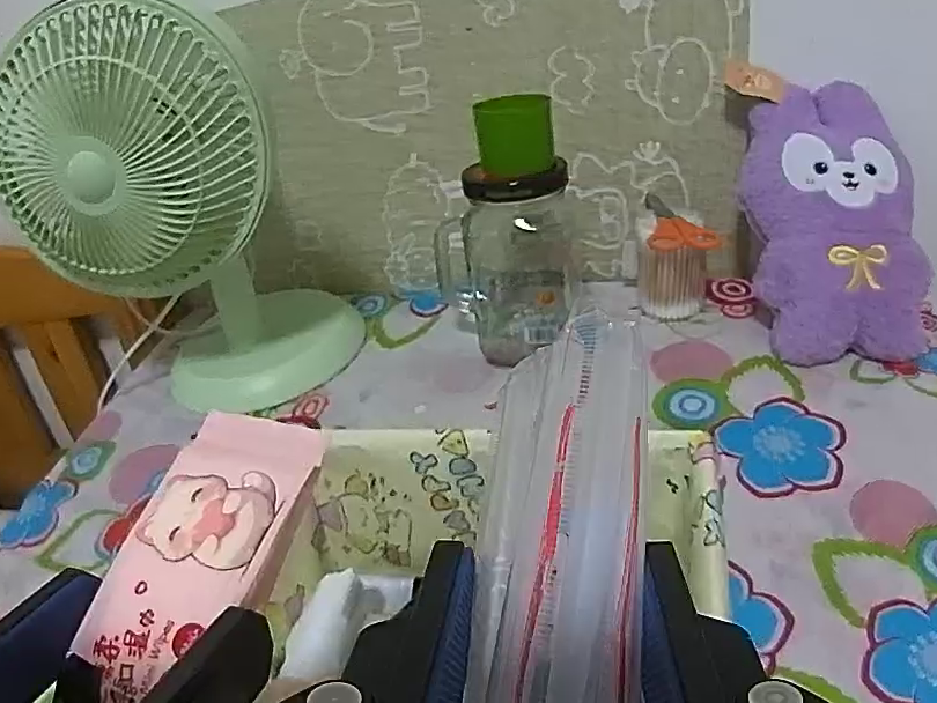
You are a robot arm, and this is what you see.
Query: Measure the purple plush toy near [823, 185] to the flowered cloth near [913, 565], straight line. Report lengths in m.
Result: 0.27 m
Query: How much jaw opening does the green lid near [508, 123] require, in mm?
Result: 48 mm
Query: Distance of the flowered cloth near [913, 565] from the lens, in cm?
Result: 33 cm
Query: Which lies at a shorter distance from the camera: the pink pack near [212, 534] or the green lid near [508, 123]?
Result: The pink pack
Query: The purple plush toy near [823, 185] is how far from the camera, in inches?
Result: 18 in
